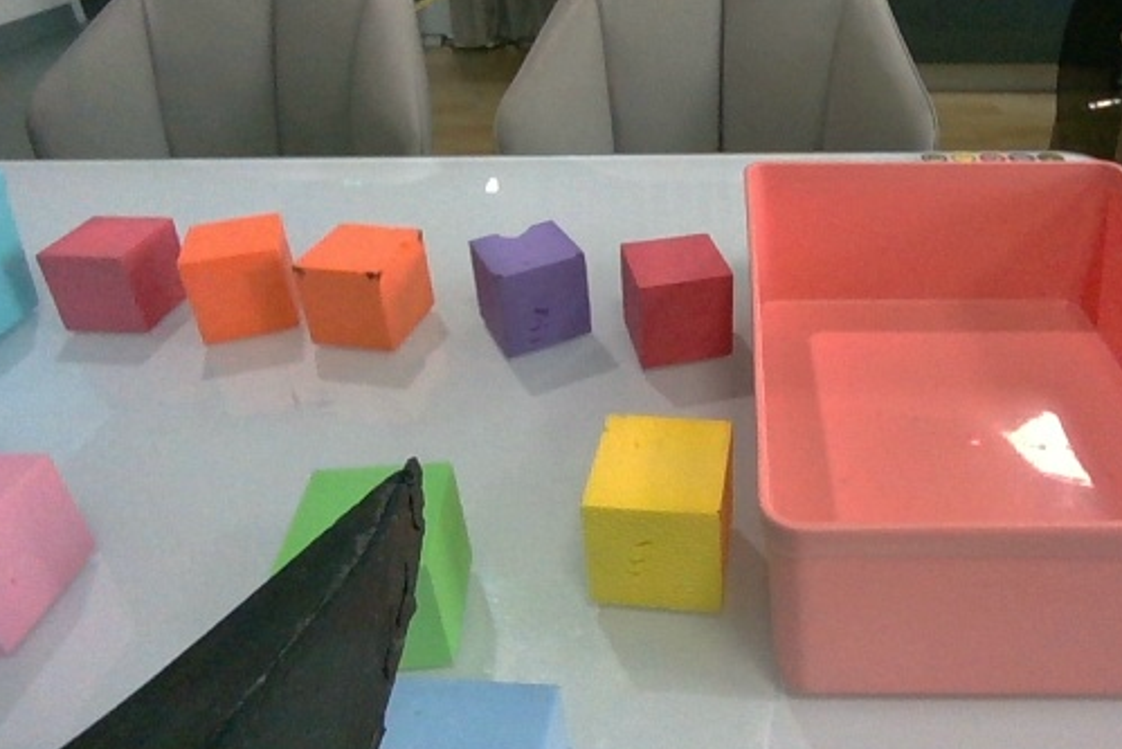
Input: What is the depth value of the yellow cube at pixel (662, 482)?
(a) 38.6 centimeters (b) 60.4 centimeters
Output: a
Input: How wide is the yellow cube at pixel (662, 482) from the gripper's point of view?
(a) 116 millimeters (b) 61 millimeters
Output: b
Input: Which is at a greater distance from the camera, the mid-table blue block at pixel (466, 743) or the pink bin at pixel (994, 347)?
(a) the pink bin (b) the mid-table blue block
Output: a
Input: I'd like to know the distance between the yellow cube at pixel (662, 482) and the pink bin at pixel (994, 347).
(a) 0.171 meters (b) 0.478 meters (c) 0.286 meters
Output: c
